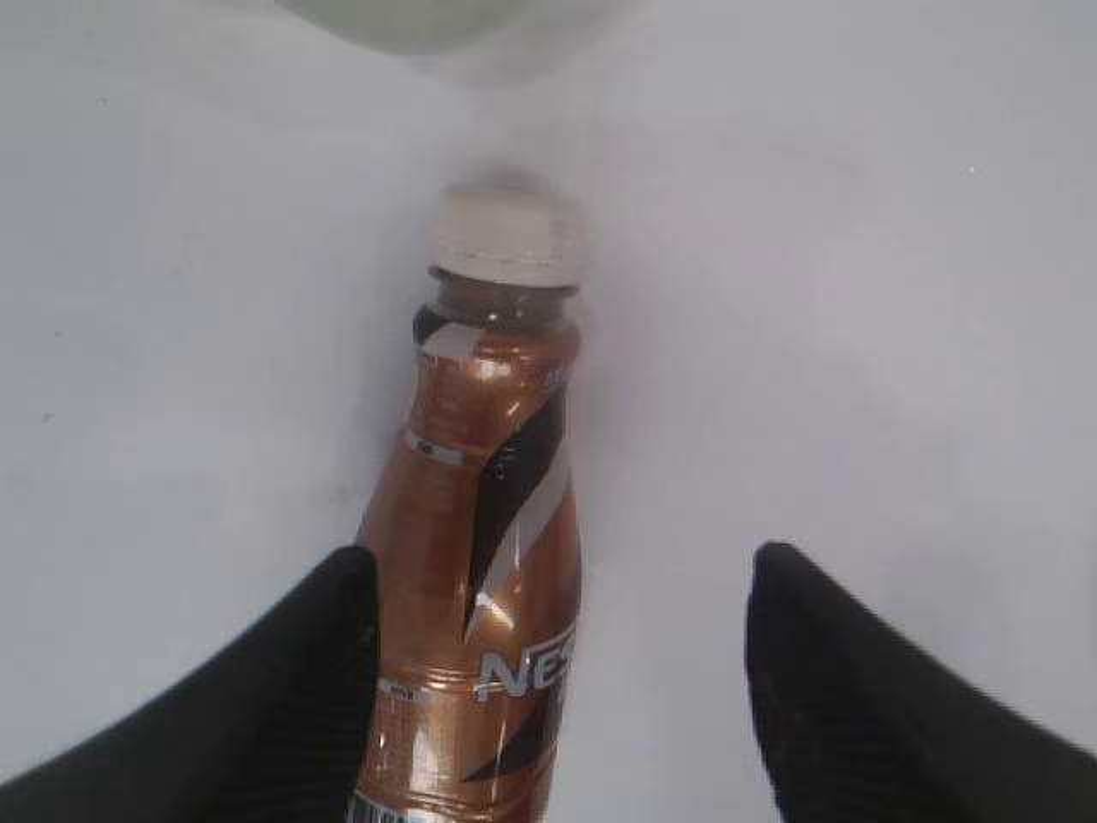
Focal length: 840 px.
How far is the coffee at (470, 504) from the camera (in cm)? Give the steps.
Physical size ≈ 4.7 cm
Edges: (370, 500), (574, 509)
Size in pixels = √((574 - 370)² + (509 - 500)²) = 204 px
Distance from the camera = focal length × physical size / size in pixels = 840 × 4.7 / 204 = 19.4 cm
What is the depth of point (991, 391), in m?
0.235
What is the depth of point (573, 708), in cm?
25.6
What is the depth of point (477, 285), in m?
0.174
